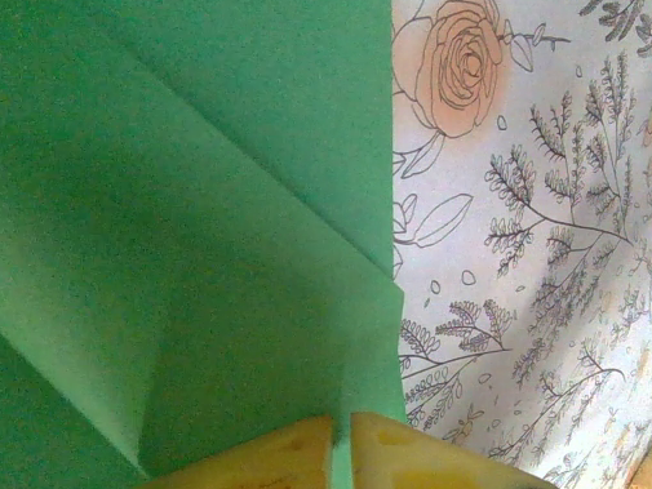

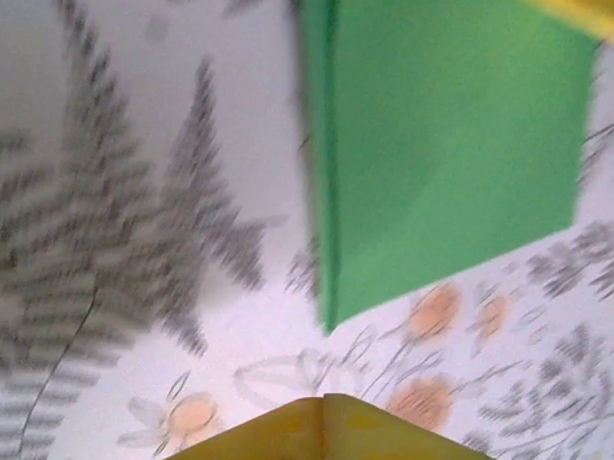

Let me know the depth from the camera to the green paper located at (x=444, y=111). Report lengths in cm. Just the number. 12.7
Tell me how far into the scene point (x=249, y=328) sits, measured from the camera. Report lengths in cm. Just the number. 12.1
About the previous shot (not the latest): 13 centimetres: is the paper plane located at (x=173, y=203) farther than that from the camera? No.
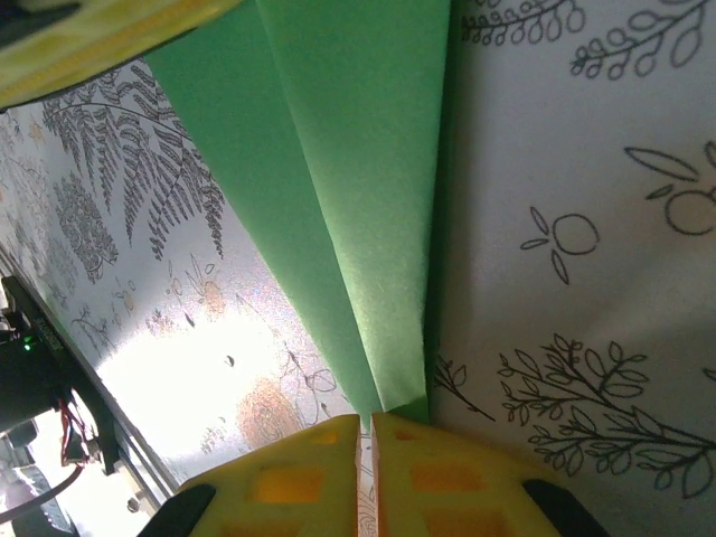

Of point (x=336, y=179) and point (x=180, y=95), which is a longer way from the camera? point (x=180, y=95)
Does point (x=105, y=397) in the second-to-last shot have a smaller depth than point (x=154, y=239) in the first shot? No.
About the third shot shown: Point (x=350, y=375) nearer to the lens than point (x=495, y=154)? No.
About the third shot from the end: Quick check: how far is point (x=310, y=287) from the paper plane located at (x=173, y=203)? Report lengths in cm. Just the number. 2.6
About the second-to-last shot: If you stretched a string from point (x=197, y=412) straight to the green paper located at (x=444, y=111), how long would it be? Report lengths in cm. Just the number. 9.3
